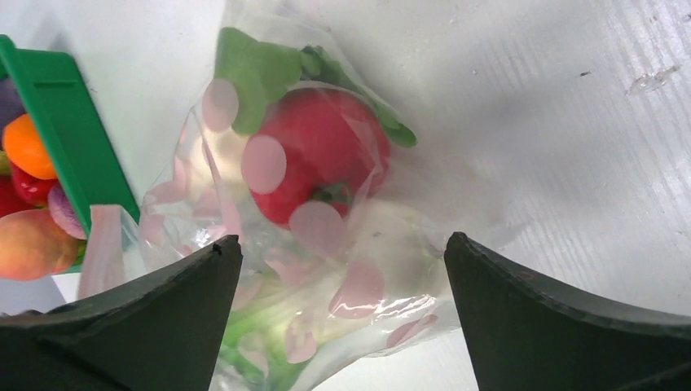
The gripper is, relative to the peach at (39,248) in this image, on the right.
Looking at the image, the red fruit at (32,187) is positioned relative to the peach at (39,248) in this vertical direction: up.
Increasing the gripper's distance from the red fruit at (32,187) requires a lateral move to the right.
